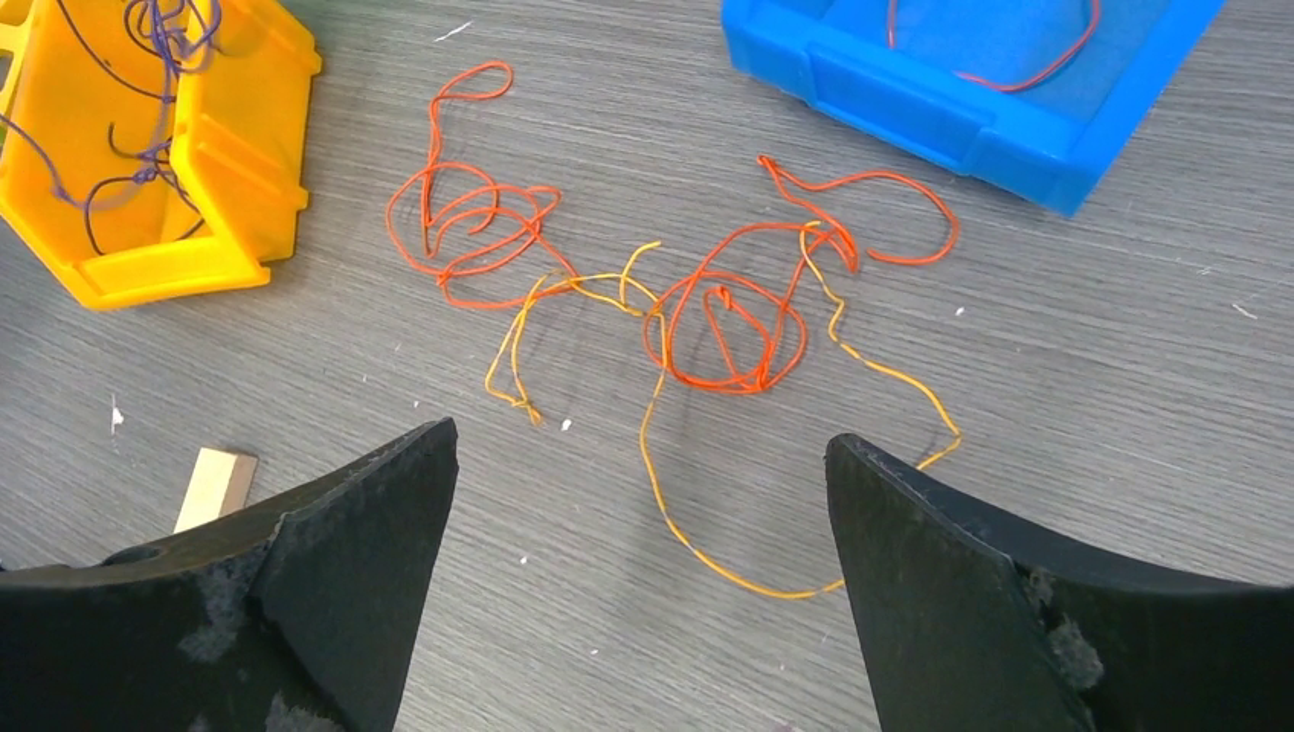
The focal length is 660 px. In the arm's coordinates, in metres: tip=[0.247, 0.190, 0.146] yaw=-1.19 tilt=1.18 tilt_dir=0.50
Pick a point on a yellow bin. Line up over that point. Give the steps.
Yellow bin: pixel (235, 121)
Going straight down, the gripper lands at: (735, 495)
Error right in the picture: about -0.237 m
Error up in the picture: about 0.185 m
Picture right, in the arm's axes = (cos(yaw), sin(yaw)) = (cos(-1.19), sin(-1.19)) = (0.372, -0.928)
Picture up, in the arm's axes = (-sin(yaw), cos(yaw)) = (0.928, 0.372)
Move = error right * picture right + error up * picture up = -0.237 * (0.372, -0.928) + 0.185 * (0.928, 0.372) = (0.084, 0.289) m
New position = tip + move = (0.247, 0.190) + (0.084, 0.289) = (0.331, 0.479) m
Distance to move = sqrt(0.084^2 + 0.289^2) = 0.301 m
Lined up to begin with (within 0.02 m)? 0.301 >= 0.02, so no
